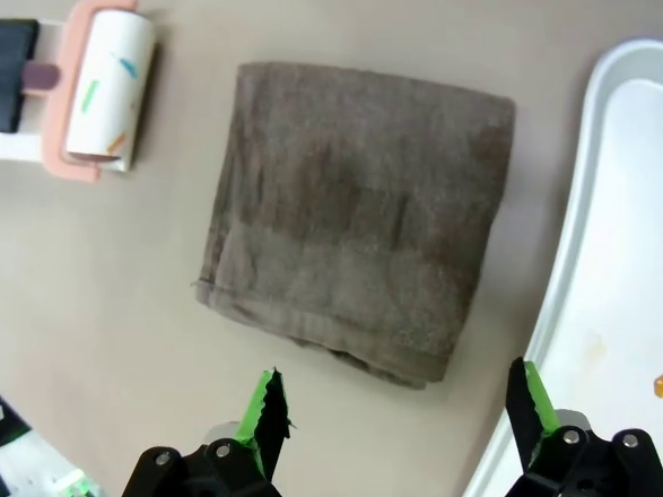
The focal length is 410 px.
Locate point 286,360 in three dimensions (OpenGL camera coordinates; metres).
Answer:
(-0.028, -0.070, -0.250)

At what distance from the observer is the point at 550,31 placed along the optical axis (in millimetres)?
183

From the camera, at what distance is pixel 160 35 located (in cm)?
26.9

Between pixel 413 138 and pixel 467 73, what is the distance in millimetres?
49

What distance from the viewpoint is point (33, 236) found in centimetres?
34.2

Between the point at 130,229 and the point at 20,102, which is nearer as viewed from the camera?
the point at 20,102

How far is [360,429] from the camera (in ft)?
0.777

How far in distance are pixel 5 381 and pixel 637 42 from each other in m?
0.697

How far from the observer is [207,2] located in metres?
0.253

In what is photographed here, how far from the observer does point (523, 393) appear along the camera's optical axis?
10.6 centimetres

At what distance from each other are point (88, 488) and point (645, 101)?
0.815m

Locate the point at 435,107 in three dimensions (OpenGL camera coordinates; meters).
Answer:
(0.054, 0.073, -0.201)

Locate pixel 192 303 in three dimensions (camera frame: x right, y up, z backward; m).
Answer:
(-0.096, -0.038, -0.272)

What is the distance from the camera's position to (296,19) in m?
0.232

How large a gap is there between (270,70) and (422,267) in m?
0.142

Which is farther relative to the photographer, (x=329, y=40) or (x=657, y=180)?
(x=329, y=40)

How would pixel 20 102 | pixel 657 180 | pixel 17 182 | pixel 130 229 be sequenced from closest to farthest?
pixel 657 180 → pixel 20 102 → pixel 130 229 → pixel 17 182

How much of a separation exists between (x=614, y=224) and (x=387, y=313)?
13.2 centimetres

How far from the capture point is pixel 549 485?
6.6cm

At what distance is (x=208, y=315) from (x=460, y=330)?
16.2 cm

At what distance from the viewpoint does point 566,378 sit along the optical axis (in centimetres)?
19.4

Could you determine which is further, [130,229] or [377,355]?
[130,229]

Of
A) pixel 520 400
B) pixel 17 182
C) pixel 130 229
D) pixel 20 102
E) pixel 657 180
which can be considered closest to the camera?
pixel 520 400
